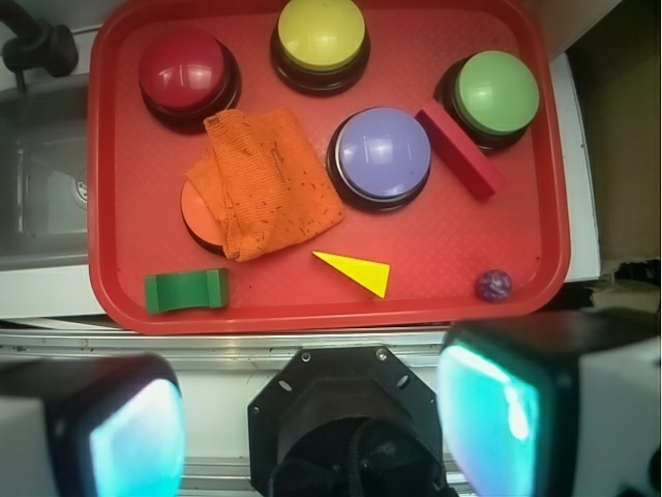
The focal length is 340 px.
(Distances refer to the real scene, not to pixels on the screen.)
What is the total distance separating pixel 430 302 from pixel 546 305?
11.5 centimetres

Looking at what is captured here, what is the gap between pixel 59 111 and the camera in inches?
11.89

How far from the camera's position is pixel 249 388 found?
0.950 ft

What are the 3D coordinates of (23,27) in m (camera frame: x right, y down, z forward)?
(-0.247, -0.192, 0.250)

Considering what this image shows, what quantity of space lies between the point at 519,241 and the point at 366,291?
14.6 centimetres

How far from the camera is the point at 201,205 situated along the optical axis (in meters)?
0.258

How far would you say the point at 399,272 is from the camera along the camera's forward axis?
0.973 ft

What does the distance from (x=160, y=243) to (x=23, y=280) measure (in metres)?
0.137

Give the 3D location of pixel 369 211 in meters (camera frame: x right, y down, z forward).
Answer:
(0.048, -0.036, 0.298)

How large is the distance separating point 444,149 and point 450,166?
0.017 metres

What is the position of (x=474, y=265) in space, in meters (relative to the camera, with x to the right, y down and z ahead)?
(0.141, 0.011, 0.298)

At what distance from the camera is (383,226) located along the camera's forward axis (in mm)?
298

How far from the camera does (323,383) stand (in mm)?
265

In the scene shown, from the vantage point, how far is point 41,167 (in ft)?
0.987

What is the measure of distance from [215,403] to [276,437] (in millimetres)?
63

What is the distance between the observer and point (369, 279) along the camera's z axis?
26.8cm

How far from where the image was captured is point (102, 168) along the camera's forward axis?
28.6cm

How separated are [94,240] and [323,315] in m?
0.204
